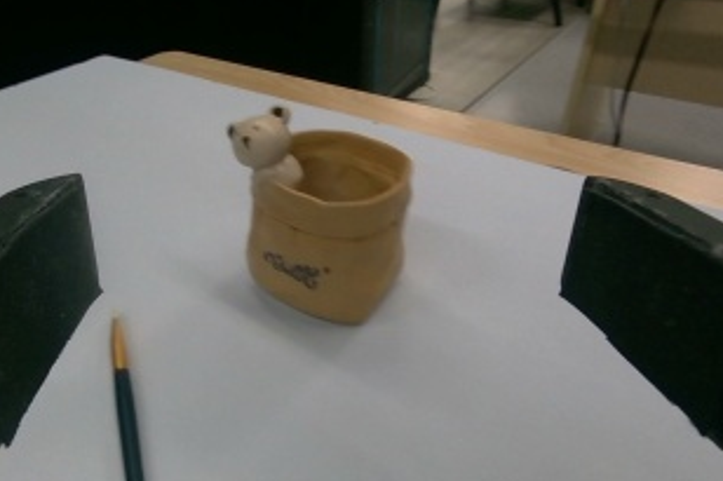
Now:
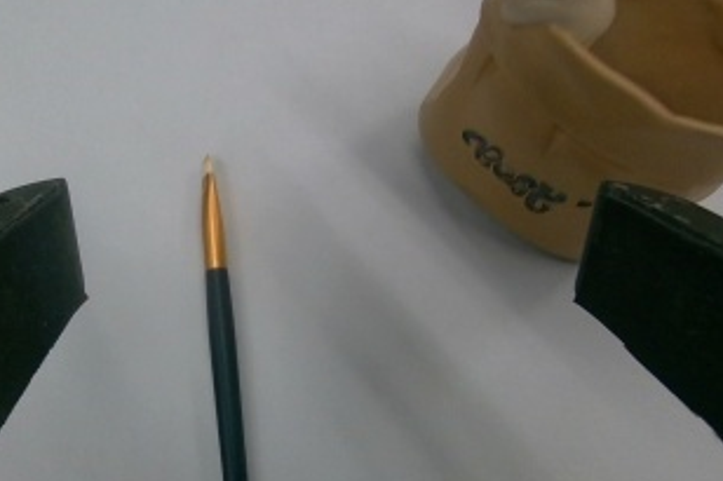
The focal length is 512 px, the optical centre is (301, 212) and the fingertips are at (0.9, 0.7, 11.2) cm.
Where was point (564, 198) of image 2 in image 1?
[318, 270]
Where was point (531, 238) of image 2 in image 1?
[319, 311]
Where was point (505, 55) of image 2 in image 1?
[263, 203]
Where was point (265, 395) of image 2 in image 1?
[159, 445]
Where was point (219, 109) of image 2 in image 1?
[122, 284]
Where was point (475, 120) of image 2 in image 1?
[265, 245]
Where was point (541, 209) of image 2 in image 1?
[313, 285]
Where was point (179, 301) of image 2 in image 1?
[94, 399]
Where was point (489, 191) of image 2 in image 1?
[287, 286]
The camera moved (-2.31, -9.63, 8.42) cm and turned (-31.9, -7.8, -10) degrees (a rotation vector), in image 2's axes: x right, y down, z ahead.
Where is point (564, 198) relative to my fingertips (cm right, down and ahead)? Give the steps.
In image 1: (318, 270)
Lens distortion: small
With the camera's turn undone = (318, 270) rotated by (31.9, 7.8, 10) degrees = (411, -22)
Disparity in y = -22 - 198 = -220 px
Pixels from centre = -22 - 212 = -234 px
Depth = (focal length * move down - pixels from centre * move ahead) / disparity = (512 * (-9.63) - (-234) * 8.42) / (-220) = (-4930.56 - (-1970.28)) / (-220) = -2960.28 / (-220) = 13.5 cm
Right of the camera = (x - centre x) * depth / focal length = (564 - 301) * 13.5 / 512 = 6.9 cm
Down from the camera = (y - centre y) * depth / focal length = (198 - 212) * 13.5 / 512 = -0.4 cm
From the fingertips = (right, down, depth) - fingertips = (6.9, -0.4, 13.5) - (0.9, 0.7, 11.2) = (6.0, -1.1, 2.3) cm
Between the fingers? no
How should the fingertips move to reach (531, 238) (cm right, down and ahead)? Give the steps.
In image 1: (319, 311)
Lens distortion: small
With the camera's turn undone = (319, 311) rotated by (31.9, 7.8, 10) degrees = (402, 25)
Disparity in y = 25 - 238 = -213 px
Pixels from centre = 25 - 212 = -187 px
Depth = (focal length * move down - pixels from centre * move ahead) / disparity = (512 * (-9.63) - (-187) * 8.42) / (-213) = (-4930.56 - (-1574.54)) / (-213) = -3356.02 / (-213) = 15.8 cm
Right of the camera = (x - centre x) * depth / focal length = (531 - 301) * 15.8 / 512 = 7.1 cm
Down from the camera = (y - centre y) * depth / focal length = (238 - 212) * 15.8 / 512 = 0.8 cm
From the fingertips = (right, down, depth) - fingertips = (7.1, 0.8, 15.8) - (0.9, 0.7, 11.2) = (6.2, 0.1, 4.6) cm
Between the fingers? no
